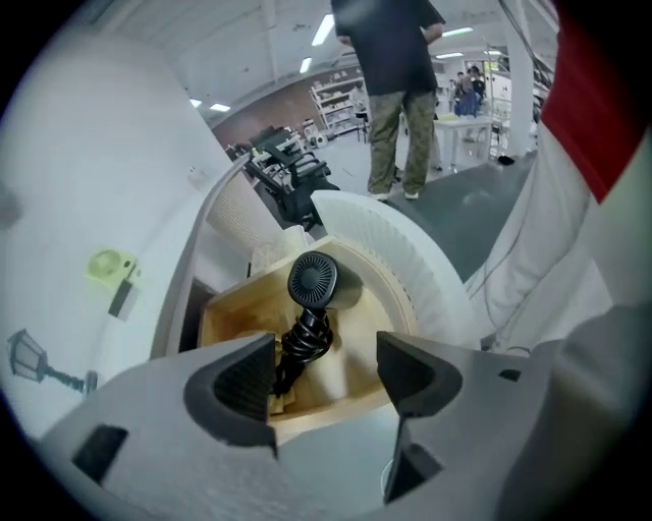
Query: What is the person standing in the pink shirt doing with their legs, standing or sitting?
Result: Standing, but the shirt is dark, not pink.
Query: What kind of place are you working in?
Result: A large indoor workspace
Query: How far into the scene is the point at x=229, y=317, counting from the camera (centimetres)? Answer in JSON.
Result: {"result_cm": 29.6}
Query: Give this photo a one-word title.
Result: Gripper
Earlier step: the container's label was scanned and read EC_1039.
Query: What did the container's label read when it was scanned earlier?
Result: EC_1039
